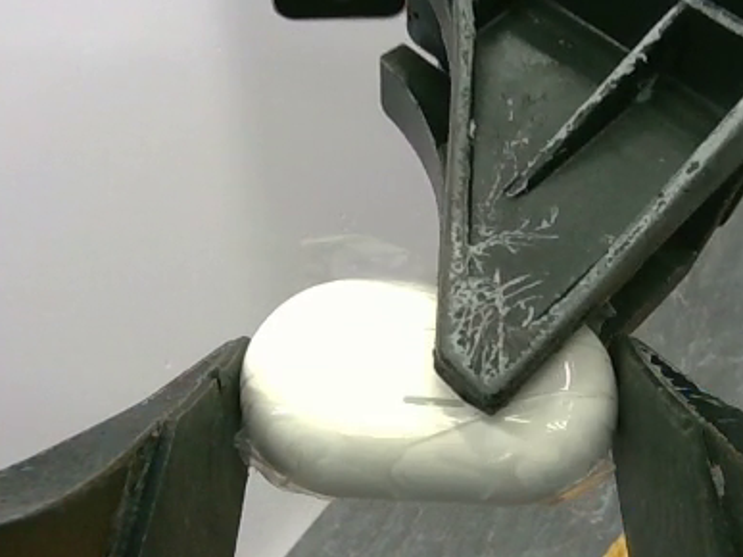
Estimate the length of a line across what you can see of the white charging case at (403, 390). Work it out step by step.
Real span ~ 6.3 cm
Endpoints: (242, 385), (614, 398)
Span in the image = sqrt((614 - 242)**2 + (398 - 385)**2) = 372 px
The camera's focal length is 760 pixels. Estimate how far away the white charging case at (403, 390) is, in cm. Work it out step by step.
Depth = focal length * real span / span in the image = 760 * 6.3 / 372 = 12.9 cm
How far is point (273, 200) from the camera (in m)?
0.748
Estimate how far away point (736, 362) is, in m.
0.548
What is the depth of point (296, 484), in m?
0.127
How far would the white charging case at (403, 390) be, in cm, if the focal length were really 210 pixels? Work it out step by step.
Depth = focal length * real span / span in the image = 210 * 6.3 / 372 = 3.6 cm
